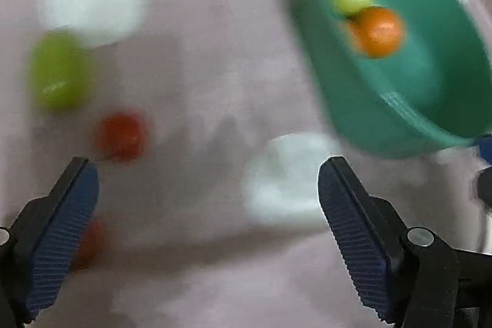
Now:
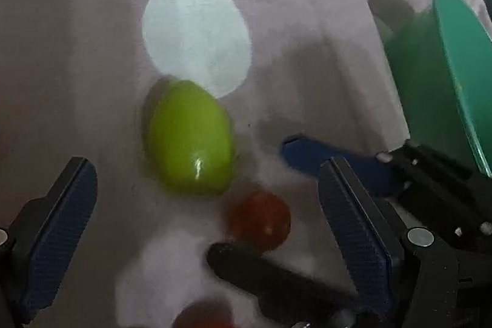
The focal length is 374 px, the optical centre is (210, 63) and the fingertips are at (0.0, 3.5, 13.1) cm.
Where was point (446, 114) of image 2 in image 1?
[332, 41]
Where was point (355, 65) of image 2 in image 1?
[240, 9]
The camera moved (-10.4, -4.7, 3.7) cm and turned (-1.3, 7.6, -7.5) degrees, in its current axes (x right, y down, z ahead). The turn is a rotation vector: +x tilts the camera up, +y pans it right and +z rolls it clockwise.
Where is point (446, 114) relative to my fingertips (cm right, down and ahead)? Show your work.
Same point in image 1: (332, 41)
Lens distortion: too large to triangulate
Depth ≈ 19.8 cm
Right of the camera ≈ 14.7 cm
Down from the camera ≈ 3.2 cm
From the fingertips = (right, down, depth) - fingertips = (14.7, 3.2, 19.8) - (0.0, 3.5, 13.1) = (14.7, -0.3, 6.7) cm
Between the fingers? no
